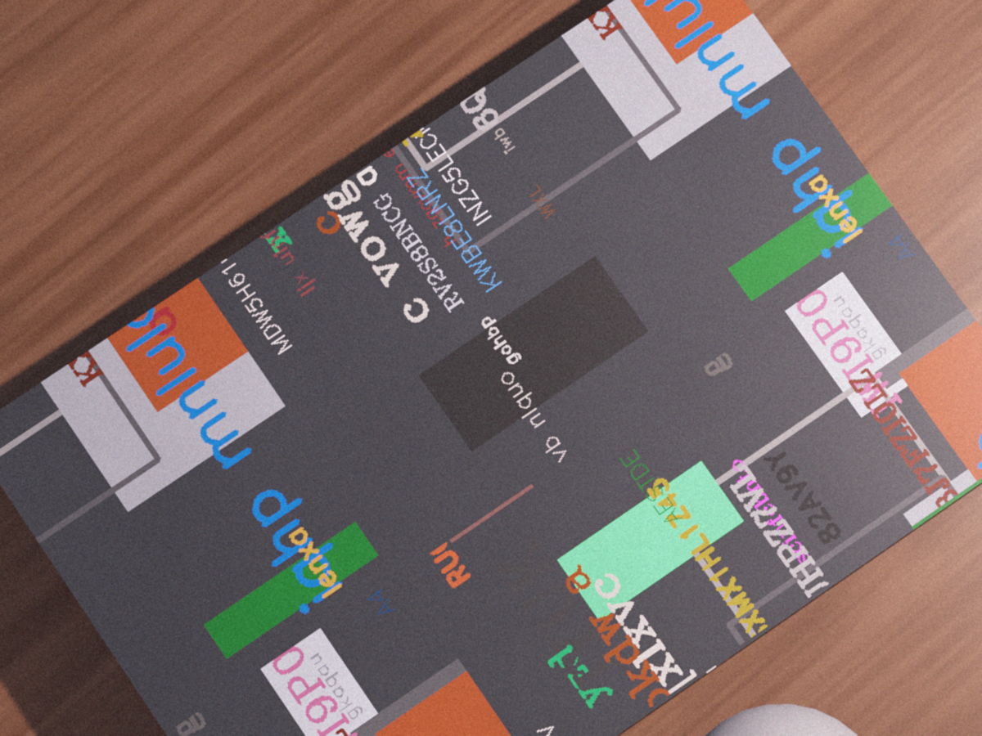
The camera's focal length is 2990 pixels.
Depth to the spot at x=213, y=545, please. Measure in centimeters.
80.1
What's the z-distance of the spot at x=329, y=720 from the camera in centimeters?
79.3
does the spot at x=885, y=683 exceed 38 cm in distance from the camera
yes
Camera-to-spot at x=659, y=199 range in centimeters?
81.7
